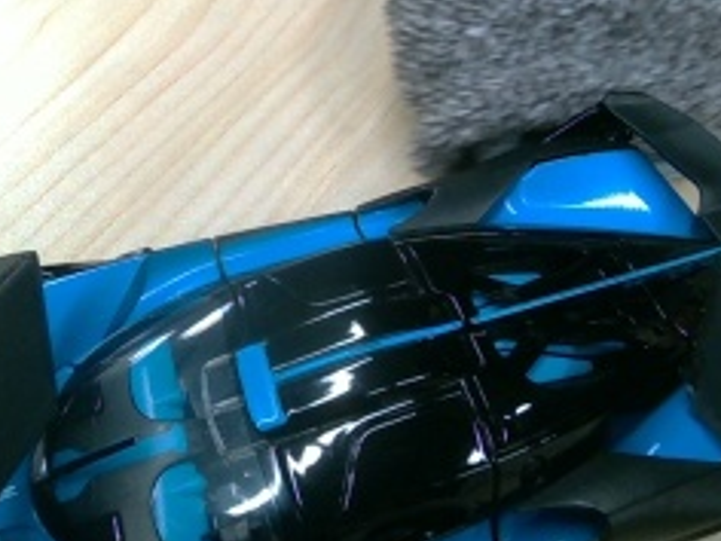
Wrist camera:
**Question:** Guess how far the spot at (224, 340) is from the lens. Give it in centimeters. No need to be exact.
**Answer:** 9

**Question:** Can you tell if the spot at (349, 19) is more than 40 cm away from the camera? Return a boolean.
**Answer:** False

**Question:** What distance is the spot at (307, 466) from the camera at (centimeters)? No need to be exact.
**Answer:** 8

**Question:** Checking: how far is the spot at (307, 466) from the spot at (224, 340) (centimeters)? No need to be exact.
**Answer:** 2

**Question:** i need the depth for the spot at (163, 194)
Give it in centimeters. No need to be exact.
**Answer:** 14

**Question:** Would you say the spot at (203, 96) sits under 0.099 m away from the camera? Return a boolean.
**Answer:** False

